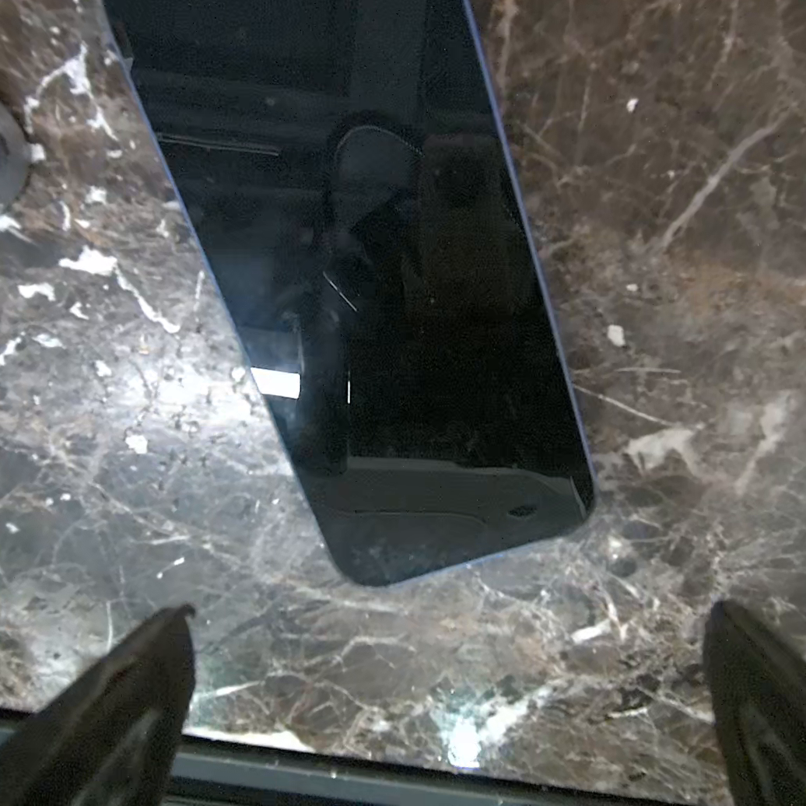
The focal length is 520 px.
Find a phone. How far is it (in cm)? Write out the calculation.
Position in the image: (291, 26)
Edge pixels: (208, 265), (514, 175)
Span in pixels = √((514 - 208)² + (265 - 175)²) = 319 px
True span ≈ 7.1 cm
Depth = focal length × true span / span in pixels = 520 × 7.1 / 319 = 11.6 cm
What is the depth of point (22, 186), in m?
0.121
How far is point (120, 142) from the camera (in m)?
0.120
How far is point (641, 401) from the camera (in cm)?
13.1
